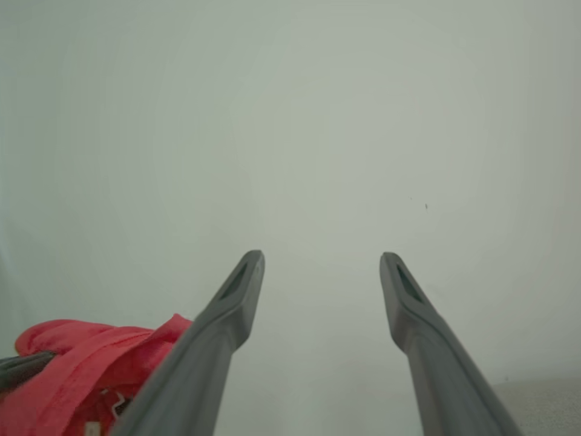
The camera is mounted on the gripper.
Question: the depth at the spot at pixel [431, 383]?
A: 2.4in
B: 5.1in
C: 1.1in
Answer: A

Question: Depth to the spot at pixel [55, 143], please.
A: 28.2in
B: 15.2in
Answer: A

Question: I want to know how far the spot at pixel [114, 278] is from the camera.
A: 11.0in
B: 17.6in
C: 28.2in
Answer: C

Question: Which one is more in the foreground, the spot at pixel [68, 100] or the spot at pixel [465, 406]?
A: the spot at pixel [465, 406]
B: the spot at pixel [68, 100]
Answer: A

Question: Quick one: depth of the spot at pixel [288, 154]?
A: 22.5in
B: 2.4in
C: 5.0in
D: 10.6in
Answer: A

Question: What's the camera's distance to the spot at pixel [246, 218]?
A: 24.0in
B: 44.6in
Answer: A

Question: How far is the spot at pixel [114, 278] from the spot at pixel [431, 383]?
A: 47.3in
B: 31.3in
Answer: B

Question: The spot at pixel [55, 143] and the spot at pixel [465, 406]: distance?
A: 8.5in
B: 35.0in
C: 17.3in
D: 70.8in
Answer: B

